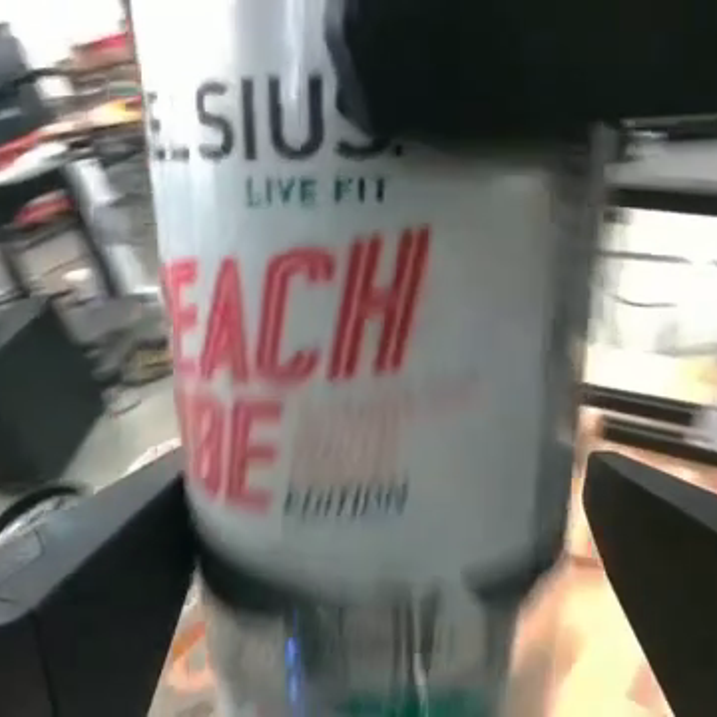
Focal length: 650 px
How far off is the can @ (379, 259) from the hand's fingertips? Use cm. 5.4 cm
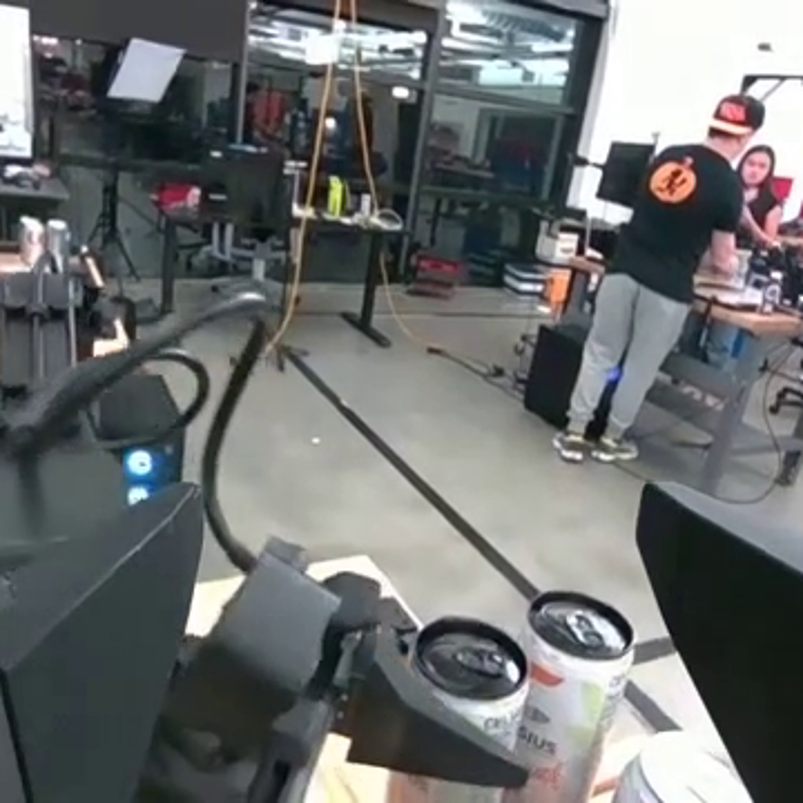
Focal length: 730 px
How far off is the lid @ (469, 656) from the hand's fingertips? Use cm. 25.7 cm
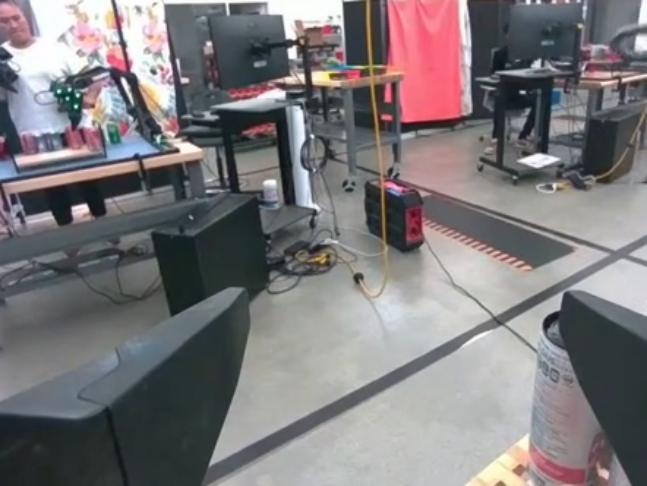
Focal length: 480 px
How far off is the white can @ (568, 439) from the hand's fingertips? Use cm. 31.4 cm
